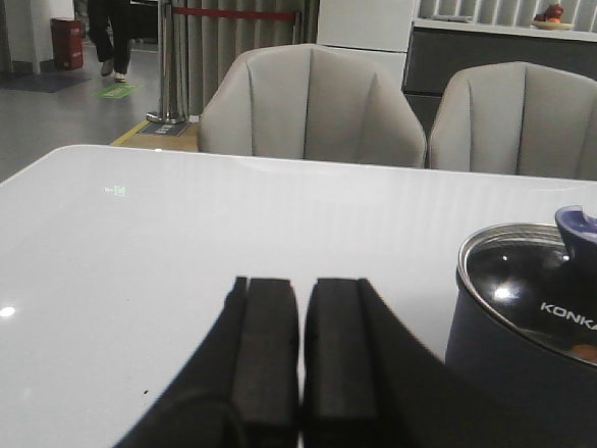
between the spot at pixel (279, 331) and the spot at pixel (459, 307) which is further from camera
spot at pixel (459, 307)
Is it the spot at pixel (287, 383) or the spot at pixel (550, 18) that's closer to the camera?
spot at pixel (287, 383)
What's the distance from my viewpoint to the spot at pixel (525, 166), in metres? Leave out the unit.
1.162
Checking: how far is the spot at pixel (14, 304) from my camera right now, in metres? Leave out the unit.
0.438
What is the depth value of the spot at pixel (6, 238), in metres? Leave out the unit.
0.539
